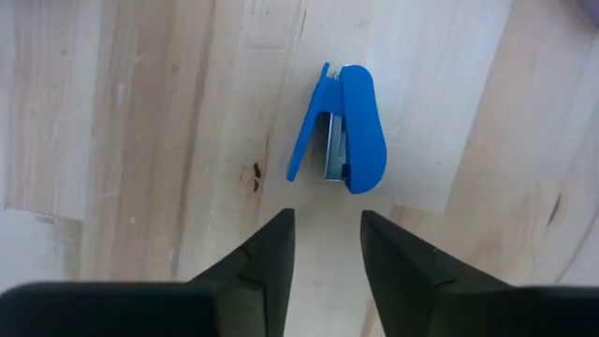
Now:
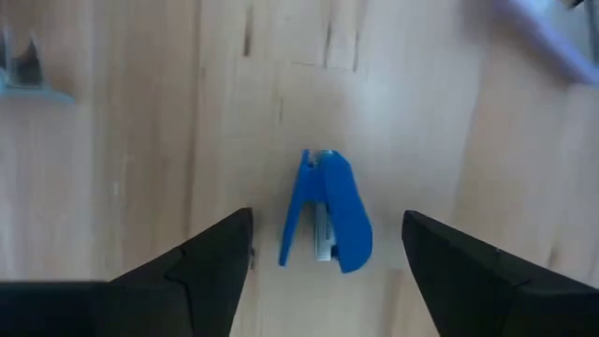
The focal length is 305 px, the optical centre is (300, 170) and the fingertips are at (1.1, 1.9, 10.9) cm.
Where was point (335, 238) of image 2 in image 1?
[348, 156]
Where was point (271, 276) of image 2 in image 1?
[278, 194]
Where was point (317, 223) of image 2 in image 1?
[330, 140]
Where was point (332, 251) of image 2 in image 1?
[344, 171]
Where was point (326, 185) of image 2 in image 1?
[344, 97]
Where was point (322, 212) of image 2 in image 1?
[337, 127]
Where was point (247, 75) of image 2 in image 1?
out of view
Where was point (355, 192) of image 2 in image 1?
[374, 105]
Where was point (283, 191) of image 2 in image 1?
[297, 110]
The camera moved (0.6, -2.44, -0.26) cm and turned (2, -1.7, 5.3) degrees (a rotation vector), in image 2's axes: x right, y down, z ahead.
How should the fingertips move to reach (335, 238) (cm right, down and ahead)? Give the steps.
Same point in image 1: (348, 156)
Lens distortion: small
Without the rotation = (348, 156) rotated by (-2, 1.7, -5.3) degrees = (356, 162)
Disparity in y = 162 - 238 = -76 px
Pixels from centre = 162 - 170 = -8 px
Depth = (focal length * move down - pixels from centre * move ahead) / disparity = (305 * (-2.44) - (-8) * (-0.26)) / (-76) = (-744.2 - 2.08) / (-76) = -746.28 / (-76) = 9.8 cm
Right of the camera = (x - centre x) * depth / focal length = (335 - 300) * 9.8 / 305 = 1.1 cm
Down from the camera = (y - centre y) * depth / focal length = (238 - 170) * 9.8 / 305 = 2.2 cm
From the fingertips = (right, down, depth) - fingertips = (1.1, 2.2, 9.8) - (1.1, 1.9, 10.9) = (0.0, 0.3, -1.1) cm
If I closed now, would that point be between the fingertips? yes
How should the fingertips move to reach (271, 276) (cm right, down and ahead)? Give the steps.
Same point in image 1: (278, 194)
Lens distortion: small
Without the rotation = (278, 194) rotated by (-2, 1.7, -5.3) degrees = (290, 206)
Disparity in y = 206 - 276 = -70 px
Pixels from centre = 206 - 170 = 36 px
Depth = (focal length * move down - pixels from centre * move ahead) / disparity = (305 * (-2.44) - 36 * (-0.26)) / (-70) = (-744.2 - (-9.36)) / (-70) = -734.84 / (-70) = 10.5 cm
Right of the camera = (x - centre x) * depth / focal length = (271 - 300) * 10.5 / 305 = -1.0 cm
Down from the camera = (y - centre y) * depth / focal length = (276 - 170) * 10.5 / 305 = 3.6 cm
From the fingertips = (right, down, depth) - fingertips = (-1.0, 3.6, 10.5) - (1.1, 1.9, 10.9) = (-2.1, 1.7, -0.4) cm
If I closed now, would that point be between the fingertips? maybe
